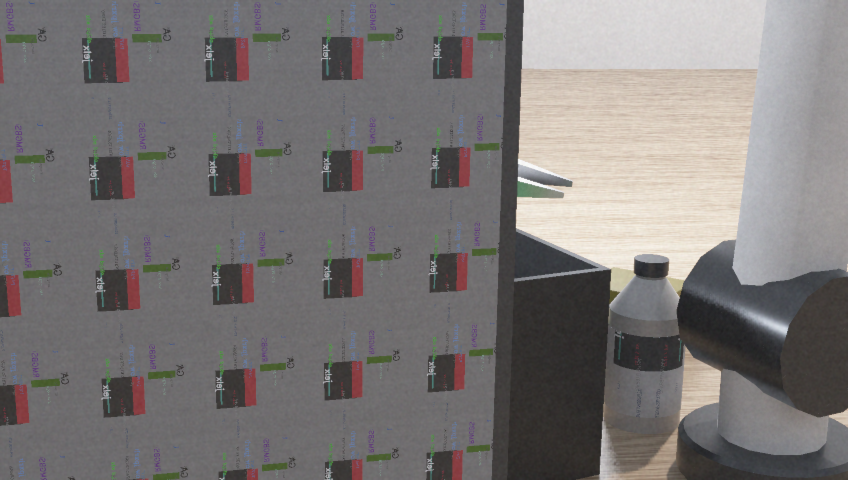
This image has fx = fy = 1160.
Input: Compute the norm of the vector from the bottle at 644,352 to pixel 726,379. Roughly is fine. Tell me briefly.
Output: Around 96mm.
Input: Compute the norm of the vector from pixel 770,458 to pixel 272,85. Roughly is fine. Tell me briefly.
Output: Around 523mm.
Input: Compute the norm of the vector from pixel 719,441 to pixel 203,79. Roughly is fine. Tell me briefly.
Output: Around 544mm.
